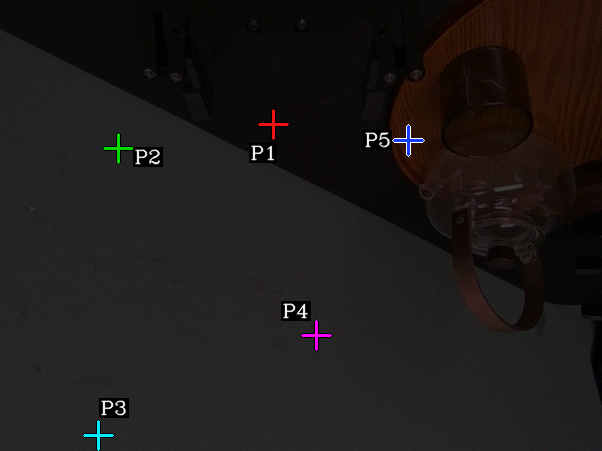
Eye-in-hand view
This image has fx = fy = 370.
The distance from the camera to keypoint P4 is 46.9 centimetres.
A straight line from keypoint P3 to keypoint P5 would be 41.1 centimetres long.
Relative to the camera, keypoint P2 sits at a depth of 39.3 centimetres.
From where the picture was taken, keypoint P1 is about 41.8 centimetres away.
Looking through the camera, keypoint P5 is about 40.4 centimetres away.
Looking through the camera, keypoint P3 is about 31.7 centimetres away.
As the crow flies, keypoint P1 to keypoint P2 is 16.8 centimetres.
